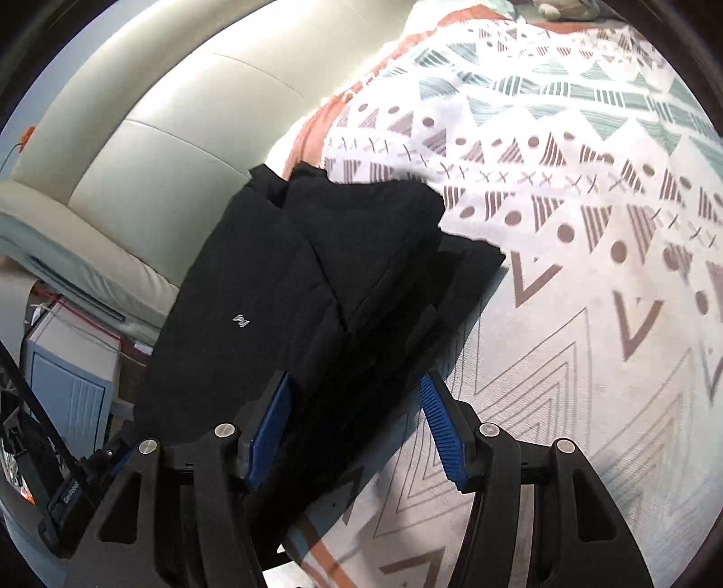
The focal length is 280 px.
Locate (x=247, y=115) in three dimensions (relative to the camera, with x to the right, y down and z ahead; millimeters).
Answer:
(-258, -473, 531)

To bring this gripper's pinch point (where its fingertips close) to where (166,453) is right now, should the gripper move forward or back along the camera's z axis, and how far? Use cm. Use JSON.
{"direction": "back", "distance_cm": 6.4}

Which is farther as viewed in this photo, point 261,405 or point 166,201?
point 166,201

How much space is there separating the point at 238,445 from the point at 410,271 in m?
0.113

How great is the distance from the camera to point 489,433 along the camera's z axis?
0.074 meters

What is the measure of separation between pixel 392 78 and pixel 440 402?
1.725ft

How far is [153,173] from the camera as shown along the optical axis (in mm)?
449

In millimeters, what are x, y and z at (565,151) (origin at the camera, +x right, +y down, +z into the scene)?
(166, -125, 149)

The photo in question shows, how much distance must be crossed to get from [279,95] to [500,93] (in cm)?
57.3

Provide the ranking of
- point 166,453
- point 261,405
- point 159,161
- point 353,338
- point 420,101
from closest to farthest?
point 166,453
point 261,405
point 353,338
point 420,101
point 159,161

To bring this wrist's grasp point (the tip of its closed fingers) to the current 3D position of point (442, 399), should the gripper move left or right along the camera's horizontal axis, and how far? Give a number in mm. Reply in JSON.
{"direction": "right", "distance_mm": 31}

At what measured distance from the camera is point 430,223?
0.476ft

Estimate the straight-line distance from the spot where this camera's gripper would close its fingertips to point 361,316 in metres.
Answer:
0.034

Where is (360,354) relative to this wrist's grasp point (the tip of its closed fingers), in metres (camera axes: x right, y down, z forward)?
(0.002, -0.013, 0.019)

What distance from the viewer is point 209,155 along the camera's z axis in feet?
1.690

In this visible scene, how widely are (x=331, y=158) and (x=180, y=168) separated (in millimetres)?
405

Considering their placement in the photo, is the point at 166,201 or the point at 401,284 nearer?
the point at 401,284

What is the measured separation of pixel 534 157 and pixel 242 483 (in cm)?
25.7

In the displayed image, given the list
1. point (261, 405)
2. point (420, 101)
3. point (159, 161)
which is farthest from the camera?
point (159, 161)

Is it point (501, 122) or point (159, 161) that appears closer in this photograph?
point (501, 122)

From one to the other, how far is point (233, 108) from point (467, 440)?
75.0 centimetres

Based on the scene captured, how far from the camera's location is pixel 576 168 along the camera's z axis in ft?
0.451

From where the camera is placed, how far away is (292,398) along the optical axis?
0.114 meters

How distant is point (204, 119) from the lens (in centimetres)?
47.3

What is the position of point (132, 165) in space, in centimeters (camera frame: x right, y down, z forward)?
(-48.0, -31.3, 40.9)

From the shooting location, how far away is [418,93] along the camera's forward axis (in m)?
0.322

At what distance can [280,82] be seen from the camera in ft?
1.793
